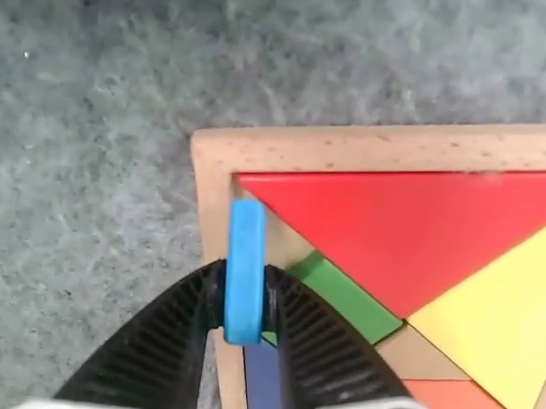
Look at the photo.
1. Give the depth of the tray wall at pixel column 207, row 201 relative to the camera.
12.5 cm
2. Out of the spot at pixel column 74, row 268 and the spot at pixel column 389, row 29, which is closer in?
the spot at pixel column 389, row 29
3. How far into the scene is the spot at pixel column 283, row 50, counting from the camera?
11.2 cm
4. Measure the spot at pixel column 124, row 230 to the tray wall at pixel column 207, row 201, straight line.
3.2 cm
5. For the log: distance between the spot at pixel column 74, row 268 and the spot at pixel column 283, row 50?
9.7 cm
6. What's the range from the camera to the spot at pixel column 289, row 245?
13.2 cm
